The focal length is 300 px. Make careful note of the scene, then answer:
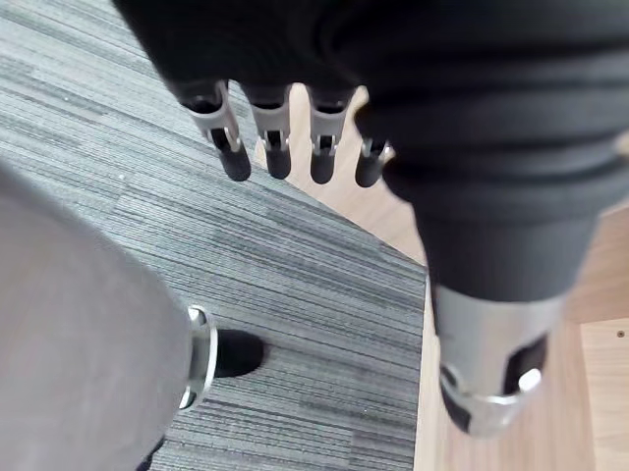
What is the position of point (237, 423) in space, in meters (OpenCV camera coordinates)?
(-0.119, 0.256, 0.419)

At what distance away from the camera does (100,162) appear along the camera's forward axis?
1.574ft

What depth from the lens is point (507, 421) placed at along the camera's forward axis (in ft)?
0.220

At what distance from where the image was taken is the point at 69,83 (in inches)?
20.05

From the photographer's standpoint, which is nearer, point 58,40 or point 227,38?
point 227,38

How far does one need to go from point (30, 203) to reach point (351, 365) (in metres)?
0.501

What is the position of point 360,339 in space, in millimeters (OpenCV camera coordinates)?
(69, 170, 522)

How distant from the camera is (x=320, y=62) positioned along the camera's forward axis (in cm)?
6.2

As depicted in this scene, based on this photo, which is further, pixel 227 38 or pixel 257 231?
pixel 257 231

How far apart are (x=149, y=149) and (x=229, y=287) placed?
279 millimetres

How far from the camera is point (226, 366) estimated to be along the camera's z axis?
1.385 feet

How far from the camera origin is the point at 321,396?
1.537ft

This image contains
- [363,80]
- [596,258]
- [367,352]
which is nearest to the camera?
[363,80]

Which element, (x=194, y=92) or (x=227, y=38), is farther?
(x=194, y=92)

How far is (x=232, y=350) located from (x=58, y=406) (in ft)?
1.277

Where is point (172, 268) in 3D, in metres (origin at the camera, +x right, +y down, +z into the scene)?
(-0.230, 0.039, 0.459)

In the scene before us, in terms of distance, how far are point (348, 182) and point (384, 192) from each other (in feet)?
0.189

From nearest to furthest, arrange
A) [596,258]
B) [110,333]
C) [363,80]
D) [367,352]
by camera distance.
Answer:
[363,80] < [110,333] < [596,258] < [367,352]

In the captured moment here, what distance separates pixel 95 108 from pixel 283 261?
41.4cm

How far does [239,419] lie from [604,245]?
53.6cm

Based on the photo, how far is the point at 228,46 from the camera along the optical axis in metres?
0.064

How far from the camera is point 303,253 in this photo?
1.773 feet

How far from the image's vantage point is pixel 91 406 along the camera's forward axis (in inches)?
2.90
